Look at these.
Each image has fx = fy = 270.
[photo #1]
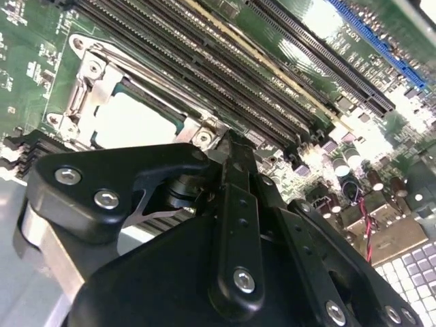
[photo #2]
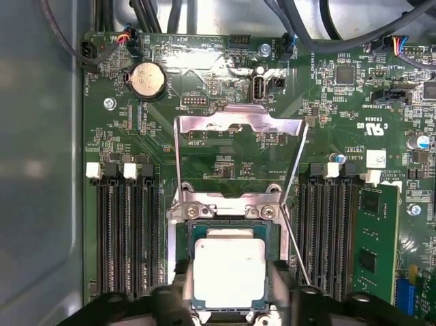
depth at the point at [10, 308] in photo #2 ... 10.9 cm
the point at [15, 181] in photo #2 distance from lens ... 11.0 cm
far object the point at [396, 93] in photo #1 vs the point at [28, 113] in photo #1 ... The point at [28, 113] in photo #1
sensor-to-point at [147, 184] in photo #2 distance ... 16.0 cm
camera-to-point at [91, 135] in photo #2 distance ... 16.5 cm
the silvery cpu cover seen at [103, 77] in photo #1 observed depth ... 14.4 cm
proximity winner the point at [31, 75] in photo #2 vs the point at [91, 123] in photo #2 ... The point at [31, 75] in photo #2
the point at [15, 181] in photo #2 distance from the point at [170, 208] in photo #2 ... 8.1 cm
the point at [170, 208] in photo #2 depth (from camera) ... 16.6 cm
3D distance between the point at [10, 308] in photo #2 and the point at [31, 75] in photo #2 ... 9.9 cm
